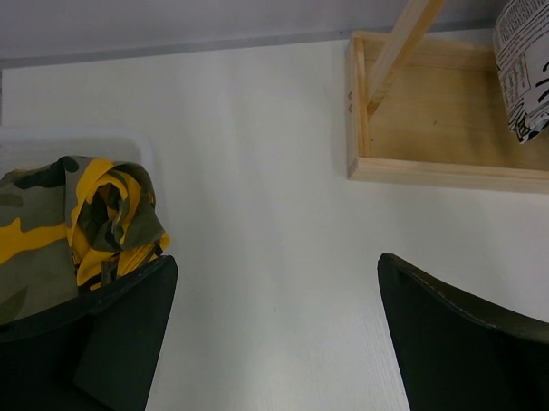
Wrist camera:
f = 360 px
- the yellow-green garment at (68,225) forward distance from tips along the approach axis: 5.7 inches.
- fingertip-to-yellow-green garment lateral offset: 8.5 inches left.
